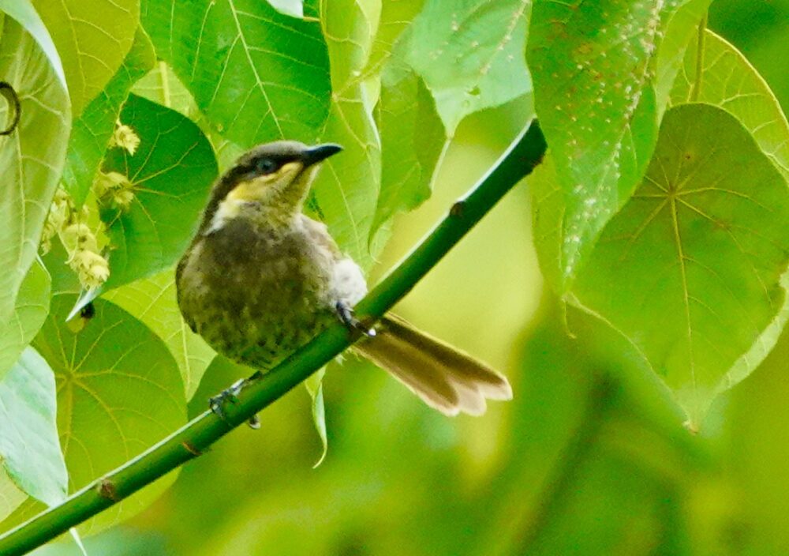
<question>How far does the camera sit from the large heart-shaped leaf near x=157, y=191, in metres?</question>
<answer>0.604 m</answer>
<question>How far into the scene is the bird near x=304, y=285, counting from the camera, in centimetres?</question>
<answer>75.0 cm</answer>
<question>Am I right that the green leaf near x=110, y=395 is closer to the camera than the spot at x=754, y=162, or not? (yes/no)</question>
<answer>no</answer>
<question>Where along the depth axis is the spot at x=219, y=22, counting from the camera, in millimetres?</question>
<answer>558 mm</answer>
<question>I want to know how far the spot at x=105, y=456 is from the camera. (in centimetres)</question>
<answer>65.6 cm</answer>
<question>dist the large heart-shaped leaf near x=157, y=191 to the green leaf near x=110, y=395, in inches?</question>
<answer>3.3 in</answer>
